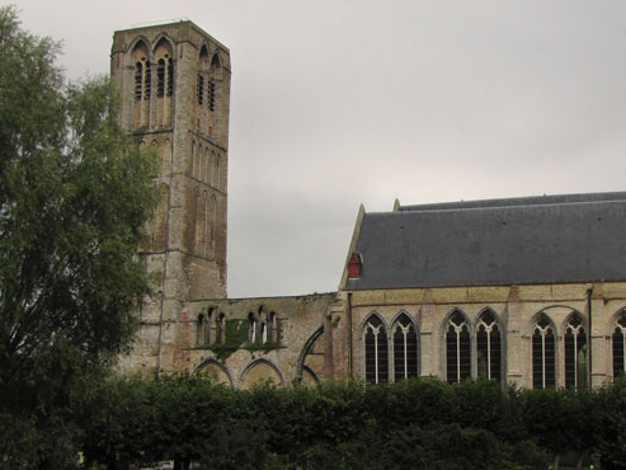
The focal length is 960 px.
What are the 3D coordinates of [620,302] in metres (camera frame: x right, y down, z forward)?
(12.09, 2.67, 37.09)

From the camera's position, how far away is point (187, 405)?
26.7 metres

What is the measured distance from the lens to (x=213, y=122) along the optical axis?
2005 inches

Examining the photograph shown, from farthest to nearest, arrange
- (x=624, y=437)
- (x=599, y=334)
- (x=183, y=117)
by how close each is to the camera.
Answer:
(x=183, y=117)
(x=599, y=334)
(x=624, y=437)

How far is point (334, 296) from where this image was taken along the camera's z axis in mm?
42422

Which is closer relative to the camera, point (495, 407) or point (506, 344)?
point (495, 407)

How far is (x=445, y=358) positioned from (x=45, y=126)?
70.8 feet

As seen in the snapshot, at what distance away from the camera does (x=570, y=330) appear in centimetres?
3763

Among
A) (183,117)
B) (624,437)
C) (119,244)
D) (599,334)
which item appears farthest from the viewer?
(183,117)

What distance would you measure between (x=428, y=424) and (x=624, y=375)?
6231 millimetres

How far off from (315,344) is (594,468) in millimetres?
16526

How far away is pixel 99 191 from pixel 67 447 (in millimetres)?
5727

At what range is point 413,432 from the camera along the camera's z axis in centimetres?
2454

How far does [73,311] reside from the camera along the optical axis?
72.6ft

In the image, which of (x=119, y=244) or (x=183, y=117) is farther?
(x=183, y=117)

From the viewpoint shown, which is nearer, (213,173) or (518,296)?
(518,296)

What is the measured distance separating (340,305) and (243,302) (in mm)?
6686

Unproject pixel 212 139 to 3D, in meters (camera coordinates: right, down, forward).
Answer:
(-5.16, -4.95, 50.56)

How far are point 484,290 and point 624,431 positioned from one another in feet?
43.2

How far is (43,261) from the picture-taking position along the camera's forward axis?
70.9ft

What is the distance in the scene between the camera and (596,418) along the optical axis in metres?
27.3

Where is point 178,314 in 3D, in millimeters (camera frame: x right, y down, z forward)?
(-6365, 3785, 46090)

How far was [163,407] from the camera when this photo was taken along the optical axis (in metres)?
26.6
